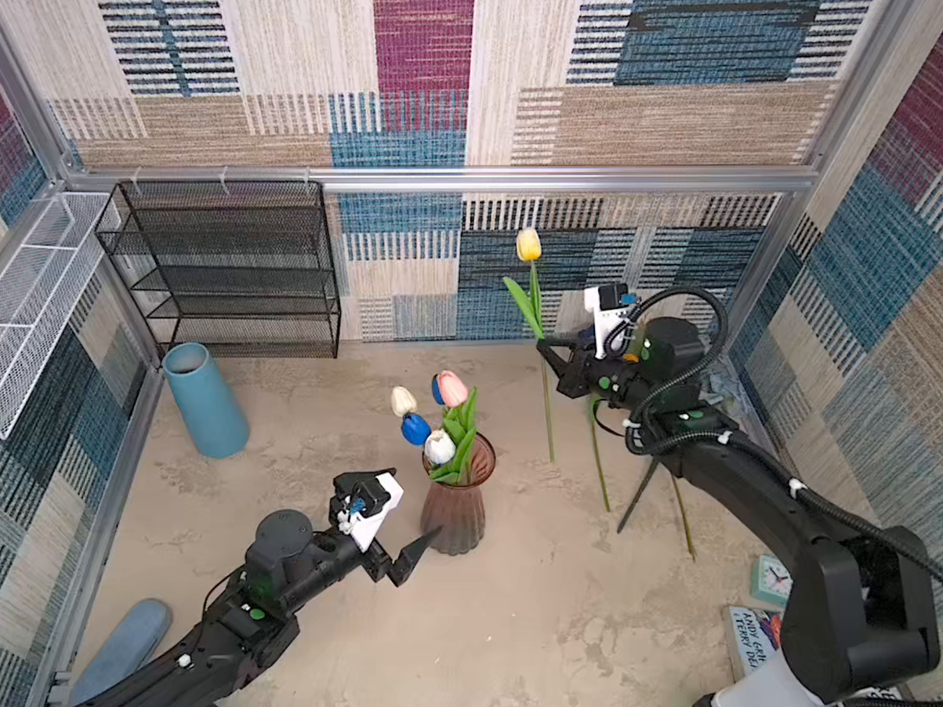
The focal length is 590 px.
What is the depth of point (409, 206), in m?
1.044
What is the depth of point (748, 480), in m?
0.568
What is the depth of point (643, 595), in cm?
90.0
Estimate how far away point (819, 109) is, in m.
0.924
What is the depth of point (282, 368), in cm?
120.7
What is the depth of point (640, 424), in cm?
68.4
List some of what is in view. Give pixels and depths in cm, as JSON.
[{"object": "black wire shelf rack", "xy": [248, 268], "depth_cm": 113.2}]
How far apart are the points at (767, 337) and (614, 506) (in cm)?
47.1
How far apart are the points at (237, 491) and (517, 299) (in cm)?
57.2
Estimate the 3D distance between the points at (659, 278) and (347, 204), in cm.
62.8
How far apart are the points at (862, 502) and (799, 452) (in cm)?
16.6
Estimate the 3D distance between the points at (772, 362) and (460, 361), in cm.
59.2
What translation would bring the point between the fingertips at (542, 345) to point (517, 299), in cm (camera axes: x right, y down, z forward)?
-4.1, -6.0, -3.4
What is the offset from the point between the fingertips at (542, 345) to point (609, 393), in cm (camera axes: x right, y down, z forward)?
6.5, 7.2, -9.9
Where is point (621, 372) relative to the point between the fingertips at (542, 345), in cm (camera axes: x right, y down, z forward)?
7.6, 4.5, -11.1
